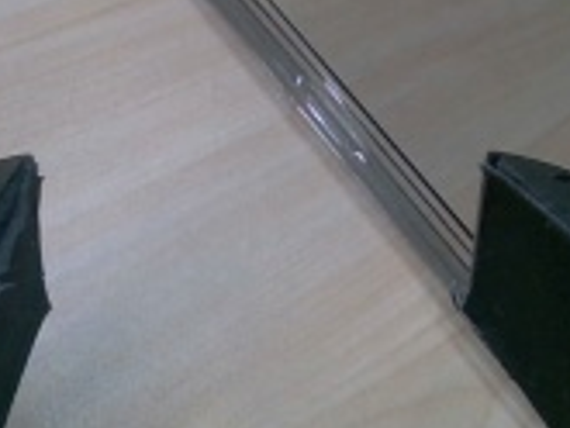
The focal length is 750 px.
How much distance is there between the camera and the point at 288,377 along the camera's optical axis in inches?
6.12

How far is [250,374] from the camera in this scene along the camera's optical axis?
0.153 meters

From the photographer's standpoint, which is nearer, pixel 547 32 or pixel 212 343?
pixel 212 343

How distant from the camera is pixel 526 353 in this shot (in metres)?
0.094

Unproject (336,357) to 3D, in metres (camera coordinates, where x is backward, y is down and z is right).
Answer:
(-0.162, 0.030, 0.010)

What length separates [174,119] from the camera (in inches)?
6.86

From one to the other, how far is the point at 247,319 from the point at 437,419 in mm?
45

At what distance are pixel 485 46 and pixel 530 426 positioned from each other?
0.368 ft

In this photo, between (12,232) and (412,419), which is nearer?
(12,232)

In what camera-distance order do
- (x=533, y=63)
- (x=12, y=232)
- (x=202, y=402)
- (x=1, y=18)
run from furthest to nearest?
(x=533, y=63), (x=1, y=18), (x=202, y=402), (x=12, y=232)

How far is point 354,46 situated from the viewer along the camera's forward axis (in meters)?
0.209

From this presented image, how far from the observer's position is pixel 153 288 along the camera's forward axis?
15.3cm

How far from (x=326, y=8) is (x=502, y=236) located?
0.131m

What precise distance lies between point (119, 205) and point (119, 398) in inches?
1.61

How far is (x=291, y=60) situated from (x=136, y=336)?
3.45 inches

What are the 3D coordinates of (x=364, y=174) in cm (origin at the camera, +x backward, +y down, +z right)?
(-18.8, -1.0, 1.9)

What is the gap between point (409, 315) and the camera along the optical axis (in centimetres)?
17.4

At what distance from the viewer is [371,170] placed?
0.190 metres

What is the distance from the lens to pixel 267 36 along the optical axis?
0.198m

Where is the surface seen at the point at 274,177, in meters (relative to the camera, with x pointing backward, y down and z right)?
(-0.177, -0.009, -0.003)

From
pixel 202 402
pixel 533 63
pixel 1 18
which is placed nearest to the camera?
pixel 202 402

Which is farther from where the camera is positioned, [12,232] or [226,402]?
[226,402]

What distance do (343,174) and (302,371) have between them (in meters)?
0.052
